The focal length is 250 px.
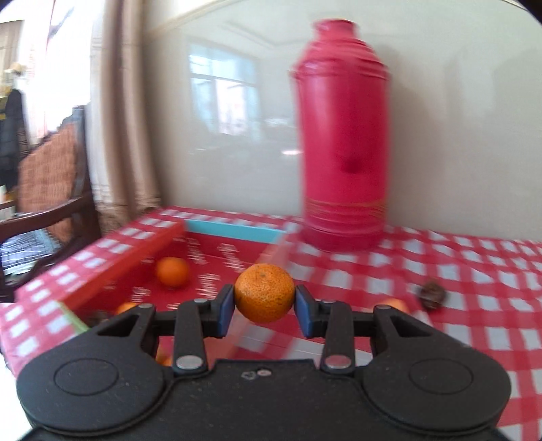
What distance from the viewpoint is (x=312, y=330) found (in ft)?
0.30

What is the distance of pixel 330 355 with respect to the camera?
0.197 feet

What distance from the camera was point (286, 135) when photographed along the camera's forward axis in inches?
19.46

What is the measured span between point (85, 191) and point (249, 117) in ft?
1.93

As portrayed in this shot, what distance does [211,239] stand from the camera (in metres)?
0.37

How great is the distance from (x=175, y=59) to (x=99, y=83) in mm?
223

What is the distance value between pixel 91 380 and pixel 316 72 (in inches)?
14.27

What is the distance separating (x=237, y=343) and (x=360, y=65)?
0.35m

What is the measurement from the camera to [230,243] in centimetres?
36.0

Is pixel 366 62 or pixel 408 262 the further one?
pixel 408 262

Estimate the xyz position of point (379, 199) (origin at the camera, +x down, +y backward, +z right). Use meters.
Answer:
(-0.047, -0.345, 0.169)

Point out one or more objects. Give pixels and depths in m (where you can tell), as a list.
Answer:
- red box [217, 265]: 0.356 m
- tangerine [264, 292]

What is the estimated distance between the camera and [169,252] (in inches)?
13.68

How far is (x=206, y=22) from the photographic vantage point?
45.5 centimetres

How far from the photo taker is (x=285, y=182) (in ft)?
1.75

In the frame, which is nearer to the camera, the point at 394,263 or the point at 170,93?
the point at 394,263

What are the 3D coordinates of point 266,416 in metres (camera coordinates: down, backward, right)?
(0.037, -0.040, 0.000)

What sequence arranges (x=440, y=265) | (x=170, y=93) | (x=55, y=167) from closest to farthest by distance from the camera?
(x=440, y=265) < (x=170, y=93) < (x=55, y=167)
